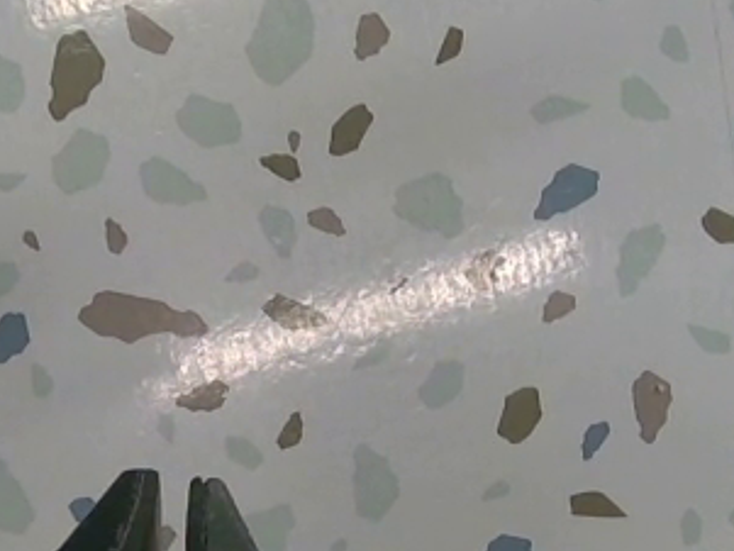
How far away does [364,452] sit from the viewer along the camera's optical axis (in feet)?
0.83

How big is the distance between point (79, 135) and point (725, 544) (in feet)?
0.72

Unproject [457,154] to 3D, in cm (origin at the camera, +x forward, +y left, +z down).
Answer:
(24.8, -2.2, -3.0)

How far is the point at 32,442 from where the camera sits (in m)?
0.23

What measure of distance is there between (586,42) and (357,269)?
8.1 cm

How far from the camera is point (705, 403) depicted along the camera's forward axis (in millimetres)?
283

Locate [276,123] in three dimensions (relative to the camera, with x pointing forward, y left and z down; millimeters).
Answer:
(232, 22, -37)

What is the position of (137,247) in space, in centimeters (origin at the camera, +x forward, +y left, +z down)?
(22.6, 5.6, -0.7)

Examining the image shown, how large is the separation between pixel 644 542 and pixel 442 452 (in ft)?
0.23

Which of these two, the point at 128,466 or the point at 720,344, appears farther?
the point at 720,344

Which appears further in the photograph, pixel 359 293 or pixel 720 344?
pixel 720 344

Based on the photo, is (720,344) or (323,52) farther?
(720,344)

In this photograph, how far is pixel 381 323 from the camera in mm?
249

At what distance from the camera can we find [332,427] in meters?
0.25

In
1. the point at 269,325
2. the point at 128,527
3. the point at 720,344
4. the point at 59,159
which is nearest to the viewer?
the point at 128,527

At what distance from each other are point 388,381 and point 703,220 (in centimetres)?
9.7

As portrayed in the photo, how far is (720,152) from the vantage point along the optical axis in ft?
0.89

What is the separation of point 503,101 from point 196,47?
0.08m

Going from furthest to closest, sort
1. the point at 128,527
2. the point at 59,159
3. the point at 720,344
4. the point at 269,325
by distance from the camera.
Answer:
the point at 720,344 → the point at 269,325 → the point at 59,159 → the point at 128,527

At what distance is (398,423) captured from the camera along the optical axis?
10.02 inches

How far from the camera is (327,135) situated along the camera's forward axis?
0.776 ft

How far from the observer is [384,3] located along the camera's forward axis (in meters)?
0.24

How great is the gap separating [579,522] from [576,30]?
0.439ft
